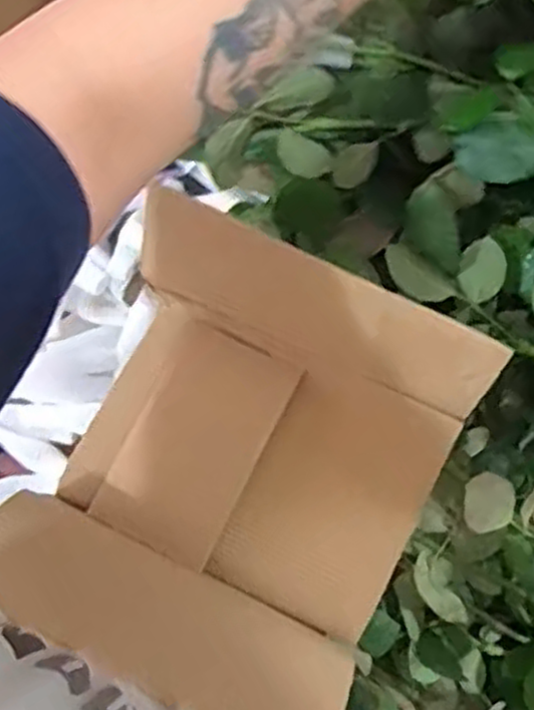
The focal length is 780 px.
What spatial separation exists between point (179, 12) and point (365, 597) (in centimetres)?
33.7

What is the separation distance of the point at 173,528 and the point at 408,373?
174 mm

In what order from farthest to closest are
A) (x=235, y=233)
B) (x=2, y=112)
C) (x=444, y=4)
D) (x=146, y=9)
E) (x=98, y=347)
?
(x=98, y=347) > (x=444, y=4) > (x=235, y=233) > (x=146, y=9) > (x=2, y=112)

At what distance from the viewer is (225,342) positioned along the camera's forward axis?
1.645 feet

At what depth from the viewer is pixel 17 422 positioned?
61.4 cm

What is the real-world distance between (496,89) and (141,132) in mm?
256

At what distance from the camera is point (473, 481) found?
1.400 feet

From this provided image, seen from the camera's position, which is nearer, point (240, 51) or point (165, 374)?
point (240, 51)

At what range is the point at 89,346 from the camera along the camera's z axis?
0.614 meters

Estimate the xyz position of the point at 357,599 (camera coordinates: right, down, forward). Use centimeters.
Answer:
(5.5, 14.9, 46.8)

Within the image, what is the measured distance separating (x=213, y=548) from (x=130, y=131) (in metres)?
0.272

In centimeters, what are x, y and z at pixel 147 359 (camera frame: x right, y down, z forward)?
(-7.9, 0.3, 51.3)

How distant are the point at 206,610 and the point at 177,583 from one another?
24 millimetres

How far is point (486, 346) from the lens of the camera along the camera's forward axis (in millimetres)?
401

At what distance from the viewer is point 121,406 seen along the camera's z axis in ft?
1.645

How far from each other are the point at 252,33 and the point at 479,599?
14.45 inches

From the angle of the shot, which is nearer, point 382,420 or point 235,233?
point 235,233

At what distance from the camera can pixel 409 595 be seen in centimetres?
48.7

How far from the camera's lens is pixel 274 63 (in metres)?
0.333

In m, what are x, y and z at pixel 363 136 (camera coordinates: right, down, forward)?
(0.067, -0.149, 0.534)

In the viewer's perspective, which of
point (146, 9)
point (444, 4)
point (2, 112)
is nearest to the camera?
point (2, 112)

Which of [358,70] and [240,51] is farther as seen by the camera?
[358,70]

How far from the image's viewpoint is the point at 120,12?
0.982 feet
